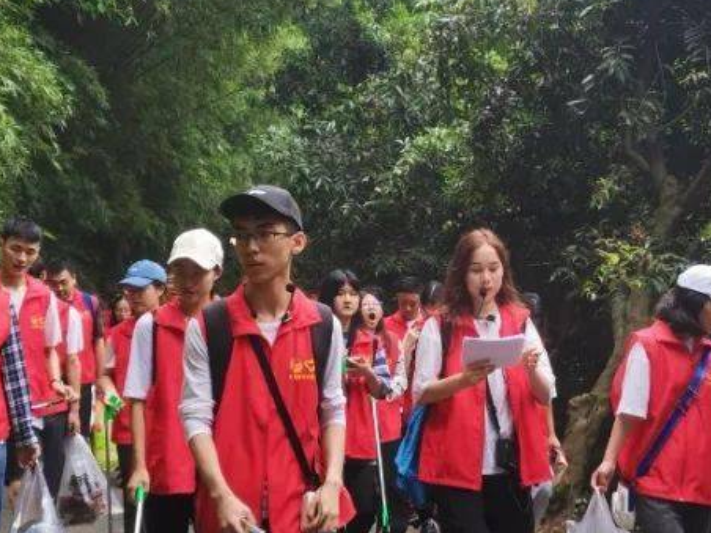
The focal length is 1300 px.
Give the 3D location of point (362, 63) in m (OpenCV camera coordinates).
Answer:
(0.12, -3.02, 19.41)

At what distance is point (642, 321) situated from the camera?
33.0 ft

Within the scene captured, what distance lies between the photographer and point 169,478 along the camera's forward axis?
16.9 ft

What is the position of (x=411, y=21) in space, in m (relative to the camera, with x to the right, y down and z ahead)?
(0.76, -3.32, 17.62)

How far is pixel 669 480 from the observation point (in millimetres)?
5133

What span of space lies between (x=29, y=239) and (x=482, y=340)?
333 cm

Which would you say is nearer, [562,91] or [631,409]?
[631,409]

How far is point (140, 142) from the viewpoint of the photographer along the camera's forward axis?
56.6 ft

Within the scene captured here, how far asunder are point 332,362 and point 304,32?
15942mm

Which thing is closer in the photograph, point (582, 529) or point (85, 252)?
point (582, 529)

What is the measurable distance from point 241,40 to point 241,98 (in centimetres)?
277

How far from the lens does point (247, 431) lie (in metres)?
3.67

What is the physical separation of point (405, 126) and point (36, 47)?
443 cm

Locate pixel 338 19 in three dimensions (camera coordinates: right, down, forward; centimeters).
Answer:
(-23, -363, 1923)

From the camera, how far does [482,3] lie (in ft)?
40.1

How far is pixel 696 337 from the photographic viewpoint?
17.2ft

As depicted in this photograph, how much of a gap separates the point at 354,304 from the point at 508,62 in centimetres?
438

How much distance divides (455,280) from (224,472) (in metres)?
1.83

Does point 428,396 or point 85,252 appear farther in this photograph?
point 85,252

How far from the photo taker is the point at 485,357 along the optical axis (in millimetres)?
4707

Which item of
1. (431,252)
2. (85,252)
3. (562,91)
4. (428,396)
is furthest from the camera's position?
(85,252)

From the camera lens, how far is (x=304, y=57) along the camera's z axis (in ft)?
63.6

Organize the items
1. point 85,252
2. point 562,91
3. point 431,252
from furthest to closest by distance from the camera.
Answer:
point 85,252
point 431,252
point 562,91
